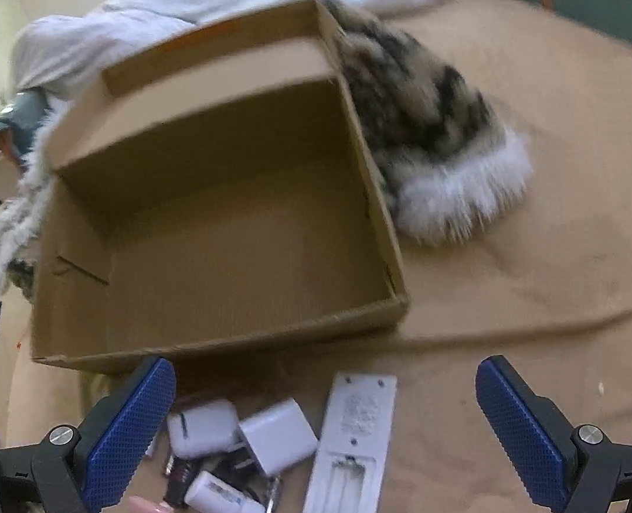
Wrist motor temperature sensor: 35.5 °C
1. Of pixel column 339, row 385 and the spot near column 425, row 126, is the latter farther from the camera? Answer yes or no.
Yes
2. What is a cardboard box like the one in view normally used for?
Storing or carrying things.
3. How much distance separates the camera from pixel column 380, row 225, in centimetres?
It's roughly 23.4 cm from the lens.
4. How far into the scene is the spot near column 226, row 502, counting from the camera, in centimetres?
17.9 cm from the camera.
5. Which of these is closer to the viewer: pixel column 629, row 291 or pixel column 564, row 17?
It looks like pixel column 629, row 291 is nearer.
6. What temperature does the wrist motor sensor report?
The wrist motor sensor reports 35.5 °C.
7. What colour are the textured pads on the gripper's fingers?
Blue.
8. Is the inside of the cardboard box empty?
Yes, it is empty.
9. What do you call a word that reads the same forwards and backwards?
A word that reads the same forwards and backwards is called a palindrome.
